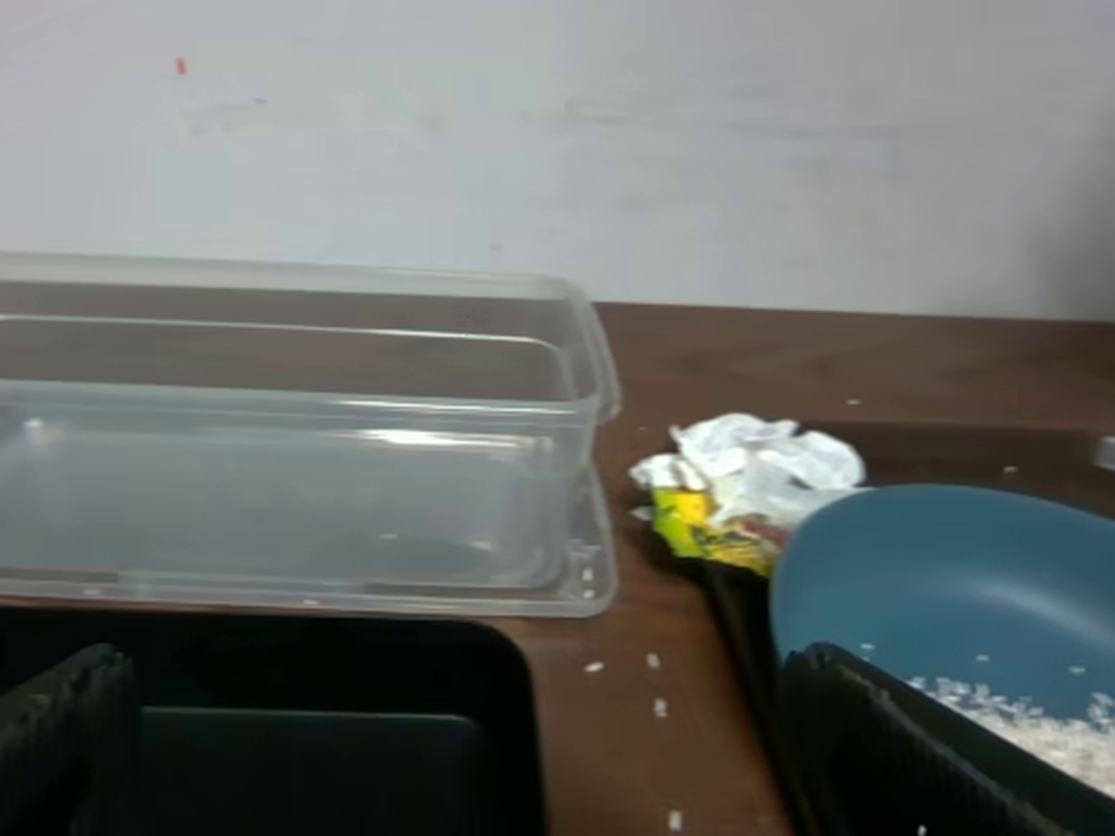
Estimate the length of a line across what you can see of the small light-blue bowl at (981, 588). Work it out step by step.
Real size ≈ 8.2 cm
Edges: (976, 685), (1018, 496)
Size in the image = √((1018 − 976)² + (685 − 496)²) = 194 px
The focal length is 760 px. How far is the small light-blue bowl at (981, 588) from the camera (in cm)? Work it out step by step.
Distance = focal length × real size ÷ size in the image = 760 × 8.2 ÷ 194 = 32.1 cm
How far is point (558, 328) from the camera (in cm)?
36.9
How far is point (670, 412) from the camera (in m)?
0.471
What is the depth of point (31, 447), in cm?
28.5
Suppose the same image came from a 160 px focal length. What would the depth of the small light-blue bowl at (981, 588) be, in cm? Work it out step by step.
Distance = focal length × real size ÷ size in the image = 160 × 8.2 ÷ 194 = 6.8 cm
